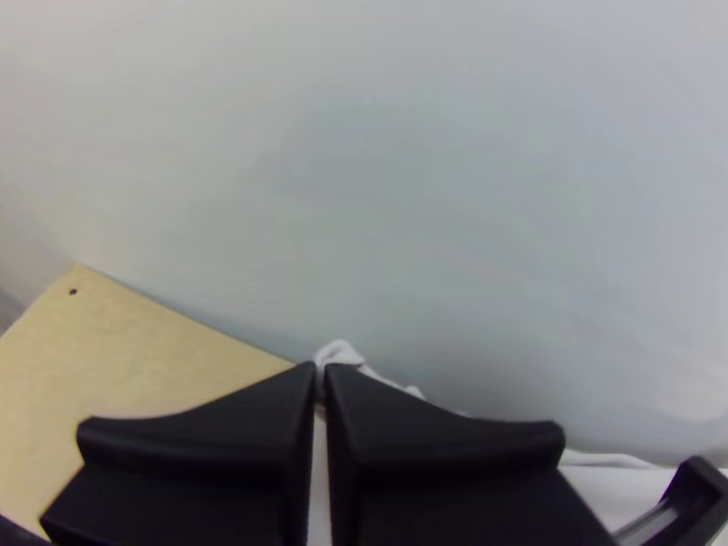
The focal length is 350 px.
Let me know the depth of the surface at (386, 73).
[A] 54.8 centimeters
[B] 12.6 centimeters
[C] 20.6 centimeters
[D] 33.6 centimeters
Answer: B
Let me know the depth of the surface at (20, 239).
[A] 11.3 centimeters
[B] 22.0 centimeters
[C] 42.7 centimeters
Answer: B
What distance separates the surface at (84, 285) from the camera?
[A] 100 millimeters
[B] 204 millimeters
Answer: B
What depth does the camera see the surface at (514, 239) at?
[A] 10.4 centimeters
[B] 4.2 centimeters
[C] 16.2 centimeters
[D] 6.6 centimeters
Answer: C
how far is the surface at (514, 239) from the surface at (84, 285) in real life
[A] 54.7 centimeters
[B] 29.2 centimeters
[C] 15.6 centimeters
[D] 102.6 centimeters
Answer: B
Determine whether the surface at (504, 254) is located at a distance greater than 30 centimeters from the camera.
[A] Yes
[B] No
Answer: B
